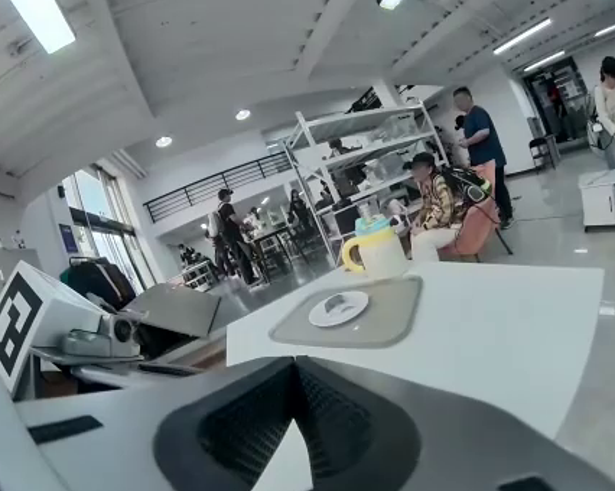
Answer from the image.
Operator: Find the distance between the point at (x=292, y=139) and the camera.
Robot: The point at (x=292, y=139) sits about 2.334 meters away.
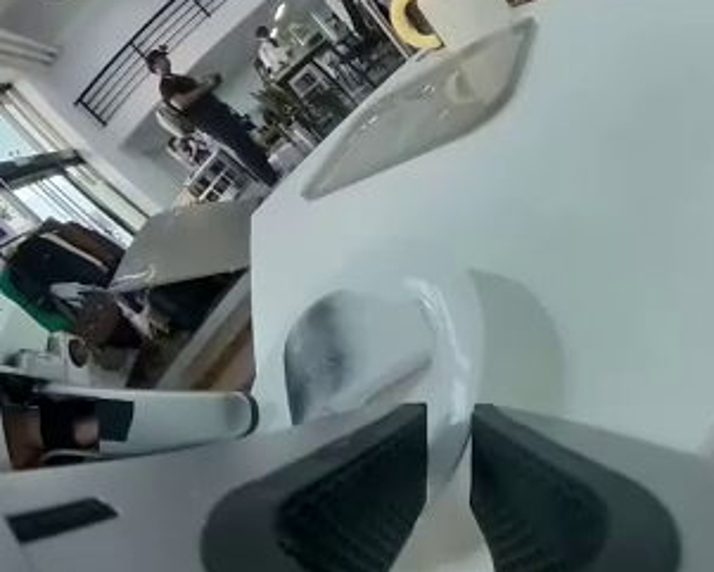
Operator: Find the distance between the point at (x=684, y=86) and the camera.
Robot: The point at (x=684, y=86) sits about 0.133 meters away.
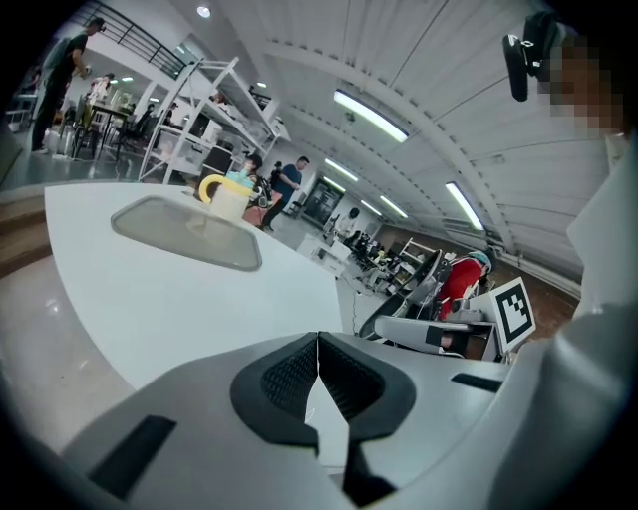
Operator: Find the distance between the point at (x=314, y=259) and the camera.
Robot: The point at (x=314, y=259) sits about 2.933 meters away.
